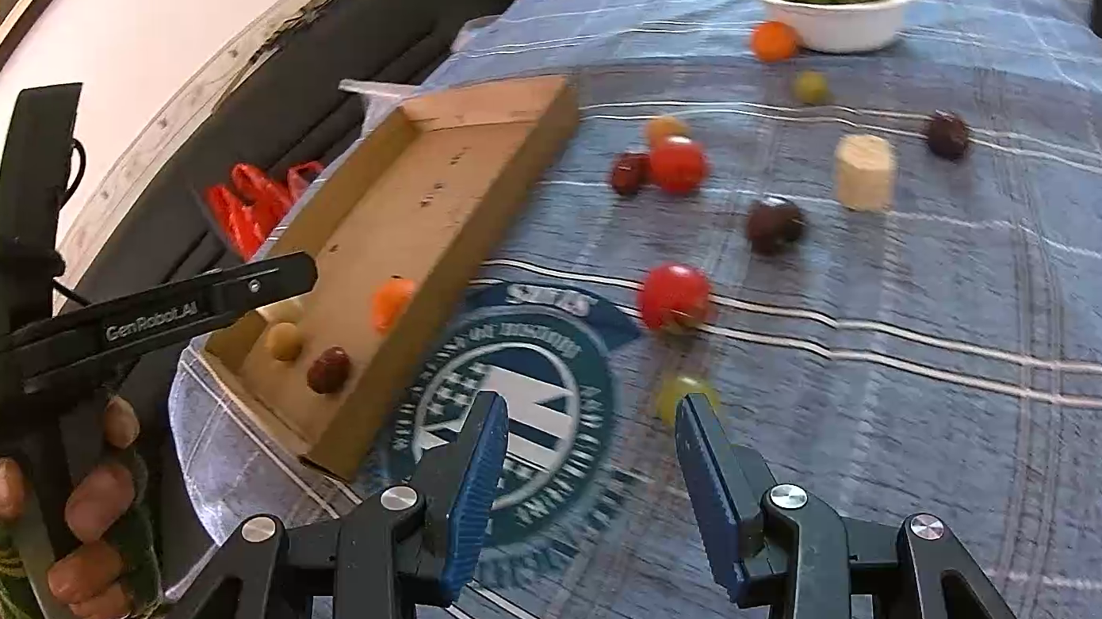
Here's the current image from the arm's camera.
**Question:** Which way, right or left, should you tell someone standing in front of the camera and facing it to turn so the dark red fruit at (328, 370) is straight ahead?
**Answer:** Right

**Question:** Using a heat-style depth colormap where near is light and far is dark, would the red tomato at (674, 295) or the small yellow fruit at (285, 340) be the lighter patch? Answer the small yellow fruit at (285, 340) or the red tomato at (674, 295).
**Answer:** The red tomato

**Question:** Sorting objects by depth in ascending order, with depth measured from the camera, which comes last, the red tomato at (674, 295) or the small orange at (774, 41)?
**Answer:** The small orange

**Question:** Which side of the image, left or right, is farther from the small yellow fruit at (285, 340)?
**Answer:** Right

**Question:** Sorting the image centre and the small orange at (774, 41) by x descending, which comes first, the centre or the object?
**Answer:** The object

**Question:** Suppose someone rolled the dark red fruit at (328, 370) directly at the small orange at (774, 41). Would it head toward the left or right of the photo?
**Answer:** Right

